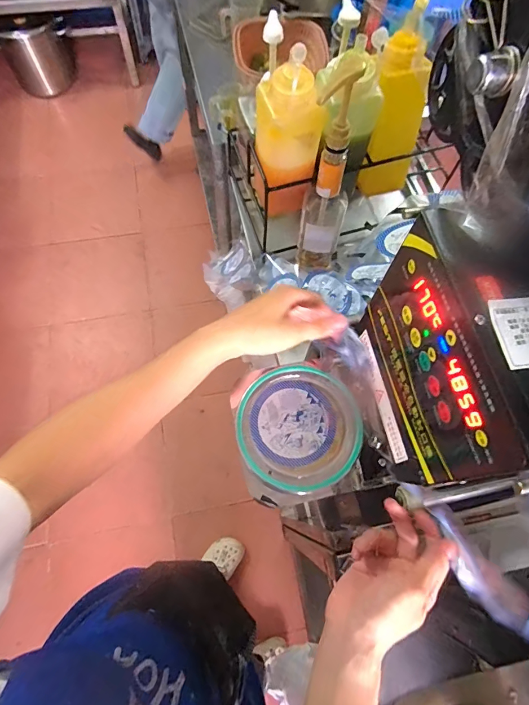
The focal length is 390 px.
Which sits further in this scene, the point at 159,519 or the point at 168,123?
the point at 168,123

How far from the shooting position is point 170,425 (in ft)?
4.662

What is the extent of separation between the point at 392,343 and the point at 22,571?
137.9 cm

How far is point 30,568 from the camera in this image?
47.49 inches

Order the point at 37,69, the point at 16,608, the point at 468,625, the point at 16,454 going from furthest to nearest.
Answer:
the point at 37,69
the point at 16,608
the point at 468,625
the point at 16,454

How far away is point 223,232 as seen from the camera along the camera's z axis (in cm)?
114.1

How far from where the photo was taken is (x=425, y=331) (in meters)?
0.302

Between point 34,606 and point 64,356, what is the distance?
2.721ft

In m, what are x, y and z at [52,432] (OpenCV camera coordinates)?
(-0.185, 0.070, 0.339)

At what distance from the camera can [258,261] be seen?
77.0 cm

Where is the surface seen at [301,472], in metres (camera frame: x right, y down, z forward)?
(0.042, 0.136, 0.441)

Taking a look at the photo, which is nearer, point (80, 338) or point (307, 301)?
point (307, 301)

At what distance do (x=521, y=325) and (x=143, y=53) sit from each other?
97.38 inches

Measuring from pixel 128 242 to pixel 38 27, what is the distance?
124.4 centimetres

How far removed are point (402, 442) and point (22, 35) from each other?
2548 mm

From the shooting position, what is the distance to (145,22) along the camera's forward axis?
1.877m

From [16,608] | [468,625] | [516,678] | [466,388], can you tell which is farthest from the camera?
[16,608]

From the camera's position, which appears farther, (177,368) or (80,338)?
(80,338)

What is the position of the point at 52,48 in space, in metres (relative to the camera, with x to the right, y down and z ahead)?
(-1.080, -1.549, 1.984)

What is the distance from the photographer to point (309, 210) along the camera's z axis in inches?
25.35

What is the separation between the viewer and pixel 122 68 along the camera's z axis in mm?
2207

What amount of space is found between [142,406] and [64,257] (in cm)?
150.4

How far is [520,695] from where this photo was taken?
15.18 inches
